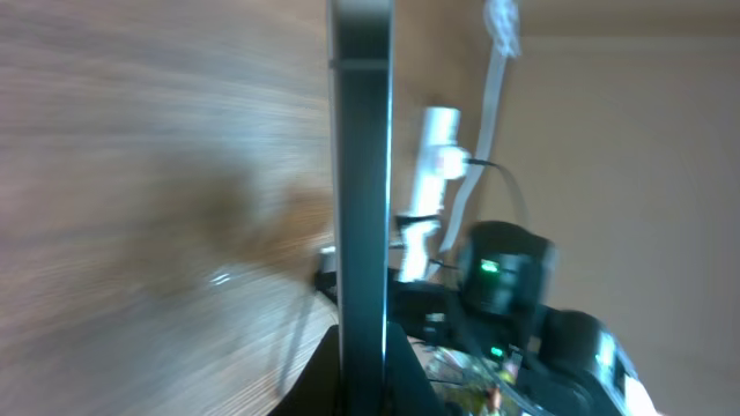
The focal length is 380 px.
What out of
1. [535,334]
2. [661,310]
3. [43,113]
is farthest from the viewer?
[661,310]

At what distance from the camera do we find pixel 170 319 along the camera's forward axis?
0.898ft

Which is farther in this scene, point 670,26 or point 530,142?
point 530,142

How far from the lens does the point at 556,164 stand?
864 mm

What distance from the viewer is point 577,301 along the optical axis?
0.869m

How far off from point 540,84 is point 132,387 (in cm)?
92.6

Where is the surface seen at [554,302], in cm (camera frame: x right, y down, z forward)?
(44.1, 22.4, 89.5)

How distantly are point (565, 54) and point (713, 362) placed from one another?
0.708 metres

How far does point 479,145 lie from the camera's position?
0.829 meters

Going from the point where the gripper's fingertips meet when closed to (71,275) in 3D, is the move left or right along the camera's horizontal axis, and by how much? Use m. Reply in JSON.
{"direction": "left", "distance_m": 0.171}

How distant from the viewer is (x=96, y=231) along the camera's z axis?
0.716 feet

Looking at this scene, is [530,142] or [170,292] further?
[530,142]

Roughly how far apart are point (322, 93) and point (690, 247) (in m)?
0.817

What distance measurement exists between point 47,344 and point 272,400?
243 millimetres

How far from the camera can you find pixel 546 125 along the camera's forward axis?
86.9 centimetres

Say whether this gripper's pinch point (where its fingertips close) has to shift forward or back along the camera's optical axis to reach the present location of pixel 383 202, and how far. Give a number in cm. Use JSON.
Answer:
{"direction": "back", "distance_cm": 3.6}

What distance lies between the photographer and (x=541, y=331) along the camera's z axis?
31.7cm

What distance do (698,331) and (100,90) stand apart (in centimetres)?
103.7

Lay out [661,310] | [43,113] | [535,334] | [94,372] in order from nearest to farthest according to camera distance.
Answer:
1. [43,113]
2. [94,372]
3. [535,334]
4. [661,310]

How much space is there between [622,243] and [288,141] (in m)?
0.793

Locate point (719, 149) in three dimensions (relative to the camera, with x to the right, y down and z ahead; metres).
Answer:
(0.667, -0.114, 0.709)

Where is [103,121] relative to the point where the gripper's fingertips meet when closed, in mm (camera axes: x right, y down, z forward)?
(-149, -83, 113)

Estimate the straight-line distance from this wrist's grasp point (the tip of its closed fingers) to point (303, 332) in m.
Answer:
0.351

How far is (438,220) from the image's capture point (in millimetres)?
712

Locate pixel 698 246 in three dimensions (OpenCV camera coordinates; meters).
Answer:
(0.656, 0.075, 0.741)

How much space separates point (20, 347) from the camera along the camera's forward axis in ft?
0.656
